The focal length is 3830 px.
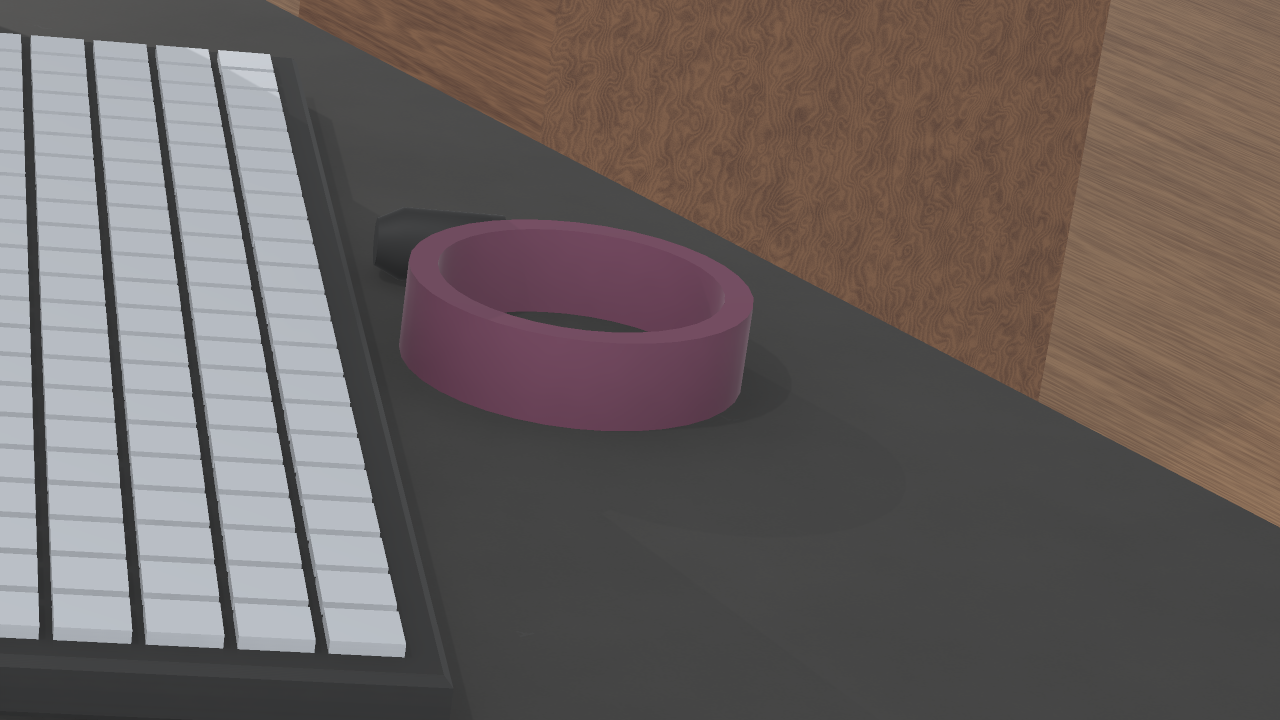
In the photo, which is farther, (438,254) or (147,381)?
(438,254)

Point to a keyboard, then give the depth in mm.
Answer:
(190,407), 906 mm

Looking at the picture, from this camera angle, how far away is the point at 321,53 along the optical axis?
1.247 metres

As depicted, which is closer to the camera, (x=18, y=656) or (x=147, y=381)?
(x=18, y=656)

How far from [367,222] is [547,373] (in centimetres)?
14.9

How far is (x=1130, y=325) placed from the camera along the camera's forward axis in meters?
3.171

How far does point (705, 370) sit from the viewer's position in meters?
0.982

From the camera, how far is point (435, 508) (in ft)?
2.993

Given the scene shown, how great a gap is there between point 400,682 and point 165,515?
8.3 cm

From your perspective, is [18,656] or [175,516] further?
[175,516]

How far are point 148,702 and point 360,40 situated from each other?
1.658 m

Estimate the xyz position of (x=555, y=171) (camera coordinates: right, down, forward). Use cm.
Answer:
(-2.6, -5.7, 116.4)

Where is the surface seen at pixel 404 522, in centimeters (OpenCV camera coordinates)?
(-5.3, 3.7, 86.7)

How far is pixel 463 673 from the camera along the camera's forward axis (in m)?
0.831

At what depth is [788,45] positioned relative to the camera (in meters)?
2.393

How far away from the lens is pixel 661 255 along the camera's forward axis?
3.399 ft

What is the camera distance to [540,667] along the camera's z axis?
0.838 m

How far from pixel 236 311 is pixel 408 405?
50 millimetres
